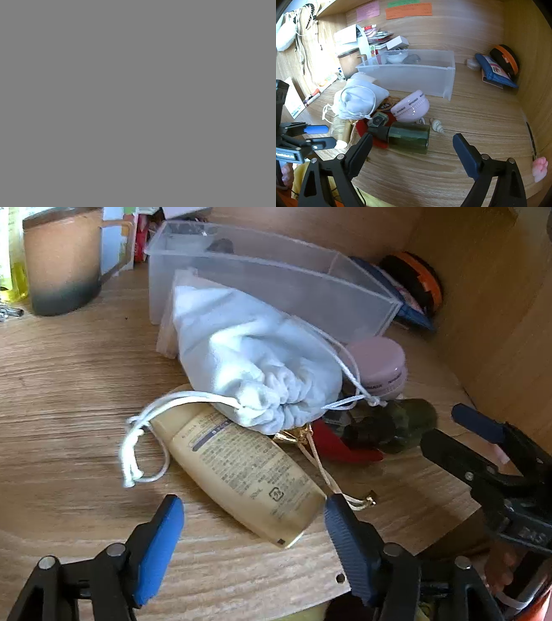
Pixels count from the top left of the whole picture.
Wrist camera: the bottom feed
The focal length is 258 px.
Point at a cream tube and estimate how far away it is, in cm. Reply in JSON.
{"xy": [243, 471], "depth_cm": 13.2}
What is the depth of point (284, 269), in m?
0.215
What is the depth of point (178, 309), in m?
0.151
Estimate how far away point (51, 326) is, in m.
0.181
